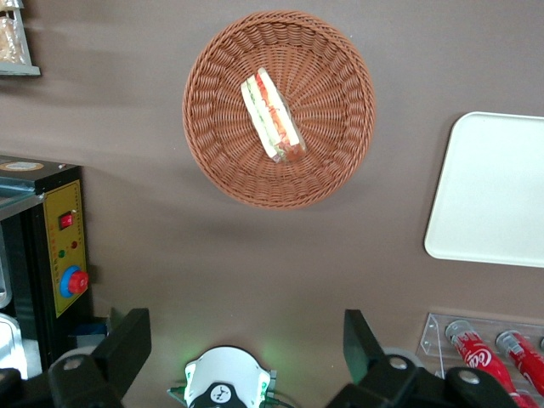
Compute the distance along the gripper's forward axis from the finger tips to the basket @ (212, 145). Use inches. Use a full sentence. For the fingertips to be even with the basket, the arm must advance 16.2 in.
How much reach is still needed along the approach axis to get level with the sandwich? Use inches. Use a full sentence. Projected onto the approach axis, the distance from the fingertips to the sandwich comes to 12.7 in.
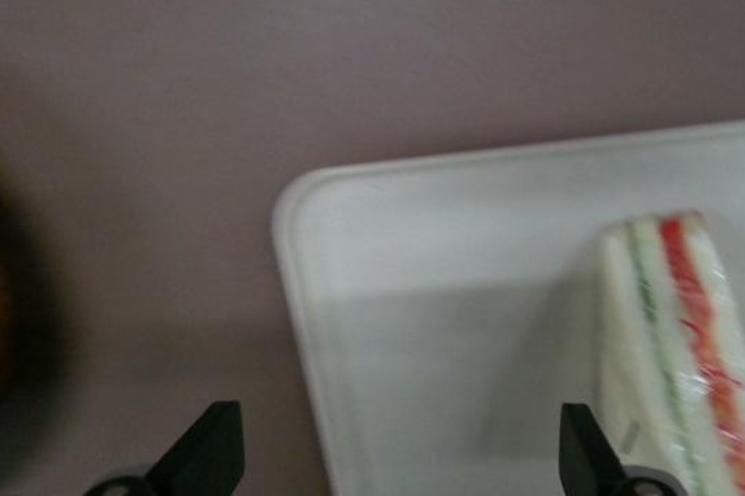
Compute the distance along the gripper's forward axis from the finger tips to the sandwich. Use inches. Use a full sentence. For the fingertips to be even with the sandwich, the arm must advance 2.8 in.
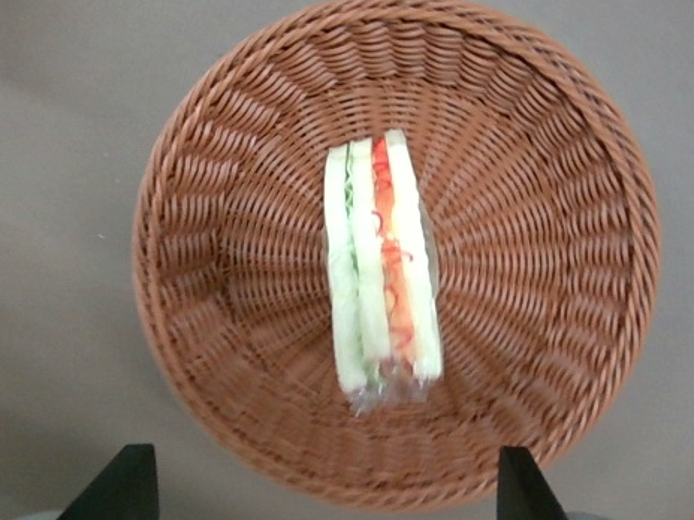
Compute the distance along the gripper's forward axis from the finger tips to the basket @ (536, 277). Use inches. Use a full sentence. For the fingertips to be even with the basket @ (536, 277), the arm must advance 8.0 in.
